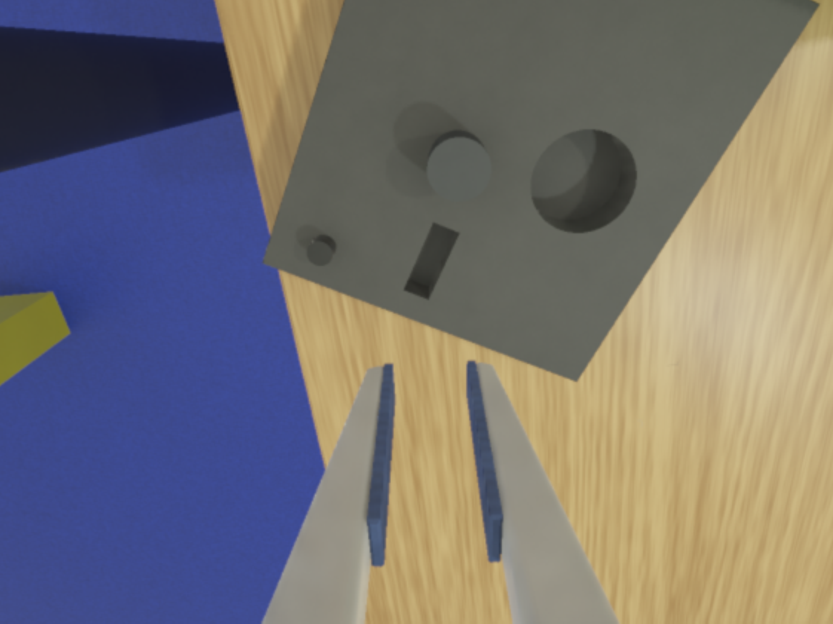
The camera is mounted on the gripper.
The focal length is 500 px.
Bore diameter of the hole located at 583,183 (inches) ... 1.5 in
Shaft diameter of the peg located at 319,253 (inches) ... 0.4 in
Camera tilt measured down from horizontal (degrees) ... 62 deg
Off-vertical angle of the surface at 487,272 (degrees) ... 90 deg
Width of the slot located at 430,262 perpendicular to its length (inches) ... 0.4 in
